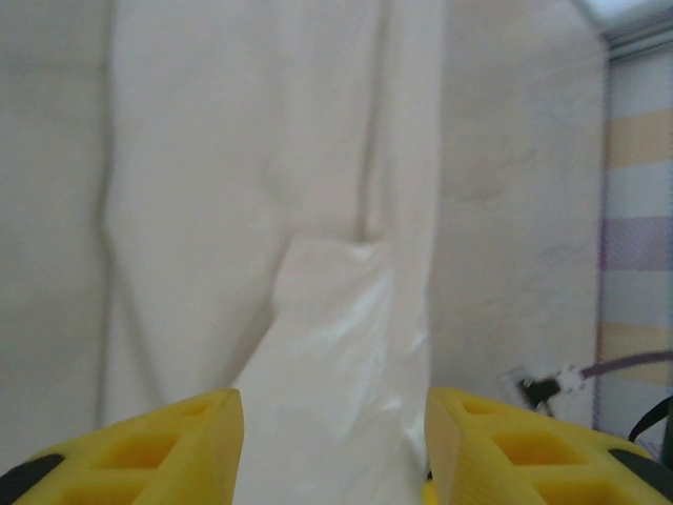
farther target (the shiny cloth at [274, 158], the spot at [177, 451]) = shiny cloth at [274, 158]
range to the spot at [133, 256] (inches) = 7.9
true distance the spot at [133, 256] to the shiny cloth at [274, 158] (inches) = 4.0
the spot at [78, 367] camera distance (inches) = 7.3
farther object (the spot at [311, 129] | the spot at [448, 446]) = spot at [311, 129]
point-to-point distance the spot at [194, 427]–the spot at [78, 367] (inches) = 5.7
the spot at [607, 142] camera depth (inches) = 28.1
